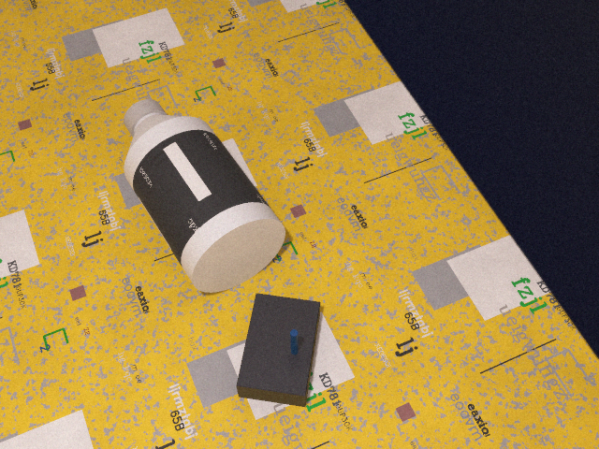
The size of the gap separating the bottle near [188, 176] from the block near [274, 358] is 2.1cm.
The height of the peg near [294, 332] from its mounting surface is 2.8cm.
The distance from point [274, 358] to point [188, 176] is 12.8cm.
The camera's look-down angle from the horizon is 57°.
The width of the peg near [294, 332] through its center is 0.5cm.
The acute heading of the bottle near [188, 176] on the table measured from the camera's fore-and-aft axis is 32°.
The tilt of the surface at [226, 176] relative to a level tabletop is 27°.
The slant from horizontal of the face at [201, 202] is 14°.
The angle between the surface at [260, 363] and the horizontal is 0°.
